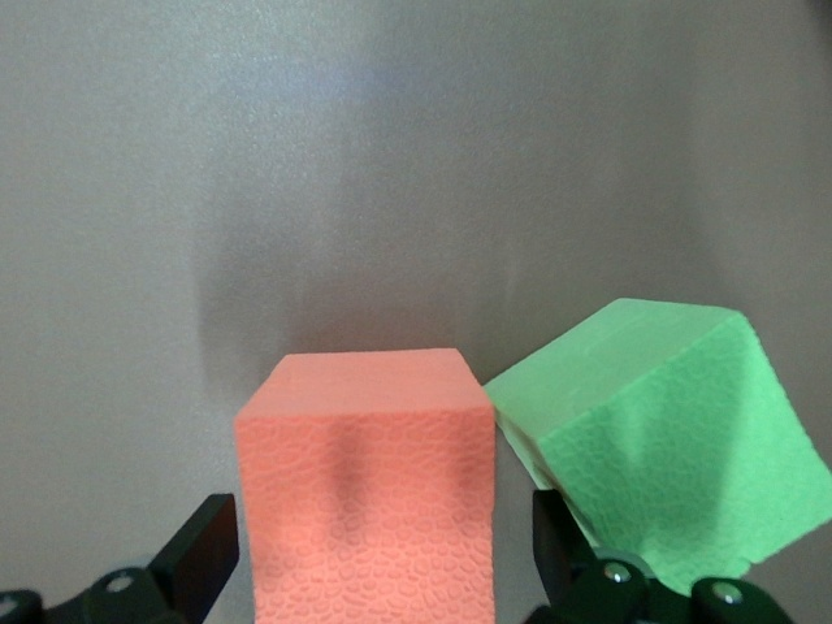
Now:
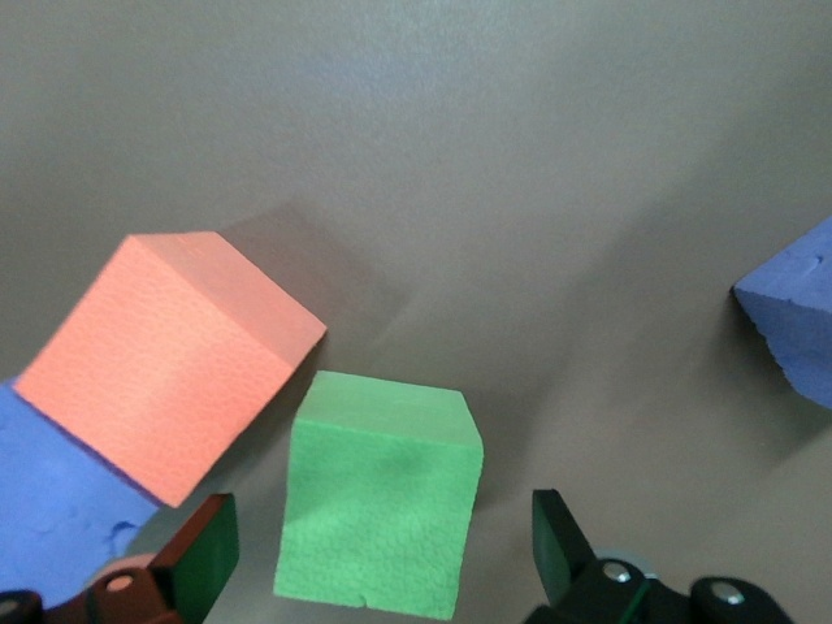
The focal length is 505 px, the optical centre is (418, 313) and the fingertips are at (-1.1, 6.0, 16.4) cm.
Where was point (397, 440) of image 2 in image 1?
[652, 375]
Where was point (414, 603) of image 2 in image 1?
[797, 521]
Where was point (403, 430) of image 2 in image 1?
[642, 363]
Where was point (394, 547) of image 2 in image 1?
[746, 486]
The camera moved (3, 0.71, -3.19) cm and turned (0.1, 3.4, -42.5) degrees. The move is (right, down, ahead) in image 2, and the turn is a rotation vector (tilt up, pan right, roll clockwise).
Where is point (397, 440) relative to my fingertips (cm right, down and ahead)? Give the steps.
Match in image 1: (652, 375)
Lens distortion: small
With the camera's turn undone = (652, 375) rotated by (-0.1, -3.4, 42.5) degrees = (519, 503)
Shift in x = 519 - 397 = 122 px
Pixels from centre = 519 - 418 = 101 px
Depth = (focal length · move right - pixels from centre · move ahead) / shift = (505 · 3 - 101 · (-3.19)) / 122 = (1515 - (-322.19)) / 122 = 1837.19 / 122 = 15.1 cm
Right of the camera = (x - centre x) · depth / focal length = (397 - 418) · 15.1 / 505 = -0.6 cm
Down from the camera = (y - centre y) · depth / focal length = (440 - 313) · 15.1 / 505 = 3.8 cm
Offset = (right, down, depth) - fingertips = (-0.6, 3.8, 15.1) - (-1.1, 6.0, 16.4) = (0.5, -2.2, -1.3) cm
If I closed now, would that point be between the fingertips? no
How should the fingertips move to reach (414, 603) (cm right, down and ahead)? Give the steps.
Match in image 1: (797, 521)
Lens distortion: small
With the camera's turn undone = (797, 521) rotated by (-0.1, -3.4, 42.5) degrees = (526, 701)
Shift in x = 526 - 414 = 112 px
Pixels from centre = 526 - 418 = 108 px
Depth = (focal length · move right - pixels from centre · move ahead) / shift = (505 · 3 - 108 · (-3.19)) / 112 = (1515 - (-344.52)) / 112 = 1859.52 / 112 = 16.6 cm
Right of the camera = (x - centre x) · depth / focal length = (414 - 418) · 16.6 / 505 = -0.1 cm
Down from the camera = (y - centre y) · depth / focal length = (603 - 313) · 16.6 / 505 = 9.5 cm
Offset = (right, down, depth) - fingertips = (-0.1, 9.5, 16.6) - (-1.1, 6.0, 16.4) = (1.0, 3.5, 0.2) cm
If I closed now, would that point be between the fingertips? no
